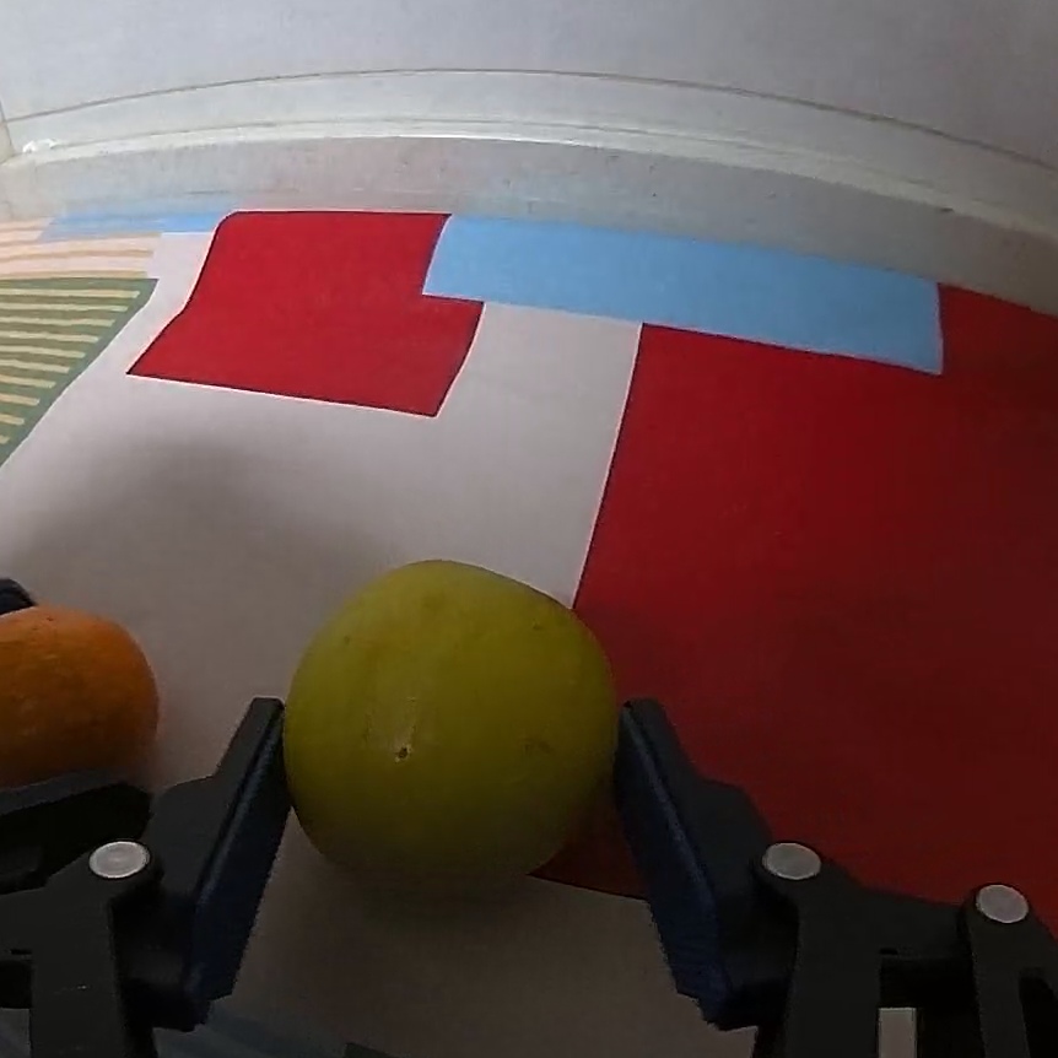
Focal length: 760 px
* **the yellow-green fruit at pixel (452, 710) span across (inches):** 1.8
